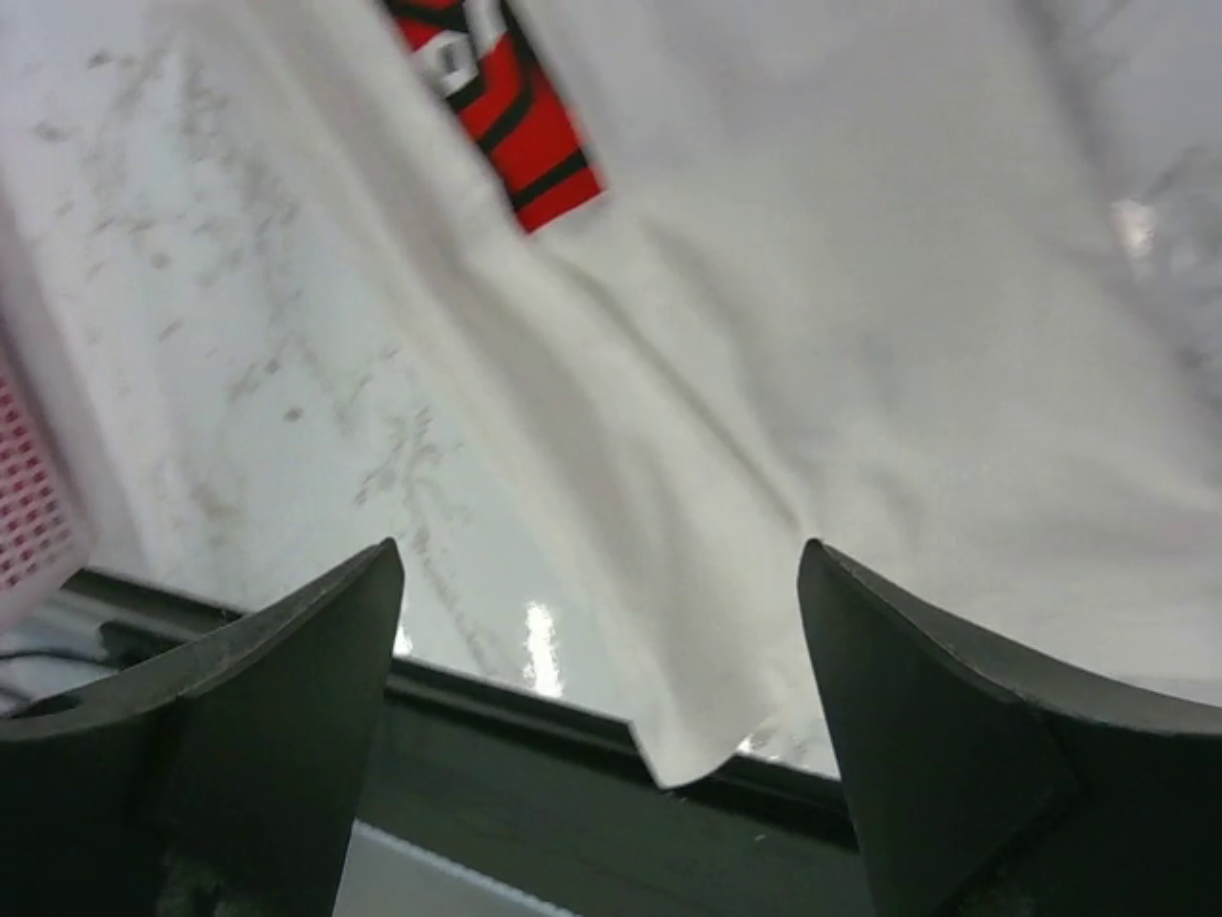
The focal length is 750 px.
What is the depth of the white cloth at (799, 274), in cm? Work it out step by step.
Physical size ~ 23.1 cm
Opposite edges: (501, 464), (1067, 104)
Size in the image = sqrt((1067 - 501)**2 + (464 - 104)**2) = 671 px
Distance = focal length * physical size / size in the image = 750 * 23.1 / 671 = 25.8 cm
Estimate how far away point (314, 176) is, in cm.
31.3
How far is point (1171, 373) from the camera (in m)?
0.204
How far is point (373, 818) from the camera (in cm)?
48.2
